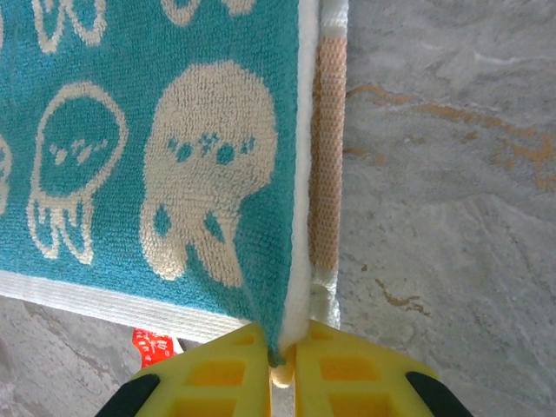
point (460, 87) camera distance: 8.1 cm
shallower of point (303, 346) and point (166, 182): point (303, 346)
point (369, 175) camera distance: 9.3 cm
lens-to-point (473, 345) distance: 8.7 cm
point (425, 171) / point (473, 345) distance: 4.7 cm
camera range to point (532, 290): 8.1 cm
